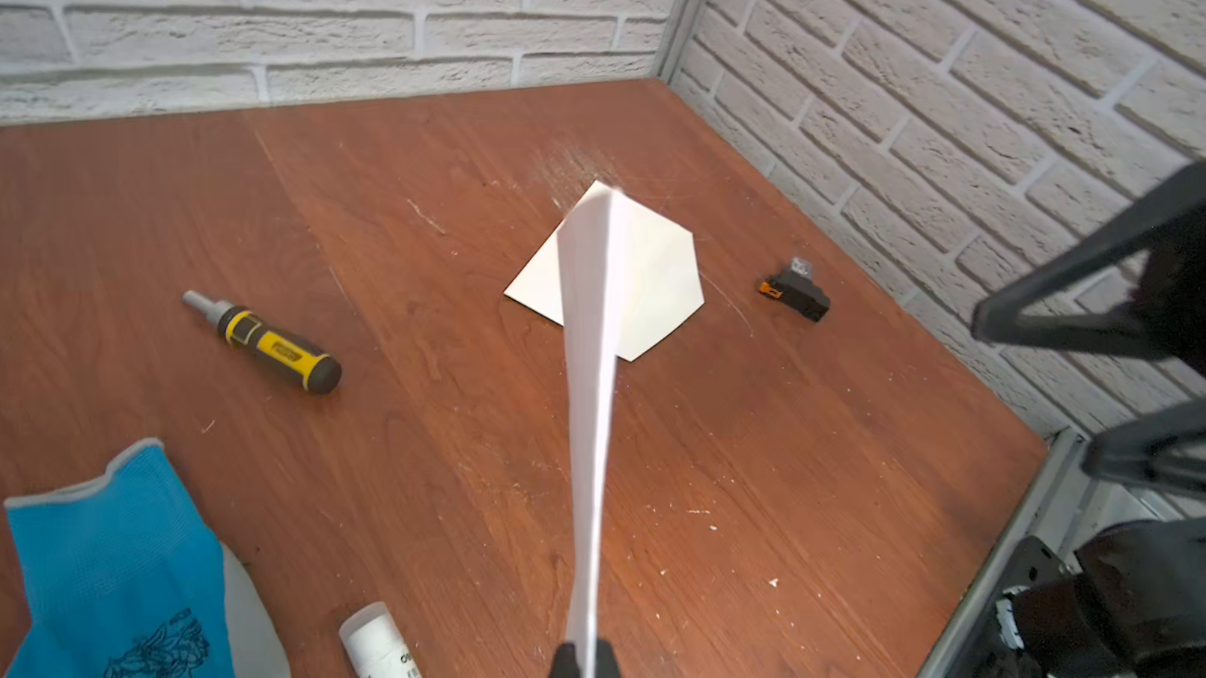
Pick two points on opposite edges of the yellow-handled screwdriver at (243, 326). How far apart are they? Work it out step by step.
True size ≈ 12.4 cm
Edges: (185, 292), (337, 383)
Apparent size = √((337 − 185)² + (383 − 292)²) = 177 px
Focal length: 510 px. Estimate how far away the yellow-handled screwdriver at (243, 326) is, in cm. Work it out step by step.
Depth = focal length × true size ÷ apparent size = 510 × 12.4 ÷ 177 = 35.7 cm
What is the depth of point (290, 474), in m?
0.319
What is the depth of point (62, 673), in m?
0.229
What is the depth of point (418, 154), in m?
0.531
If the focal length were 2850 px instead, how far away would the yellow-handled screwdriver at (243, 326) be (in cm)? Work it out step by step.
Depth = focal length × true size ÷ apparent size = 2850 × 12.4 ÷ 177 = 199.7 cm
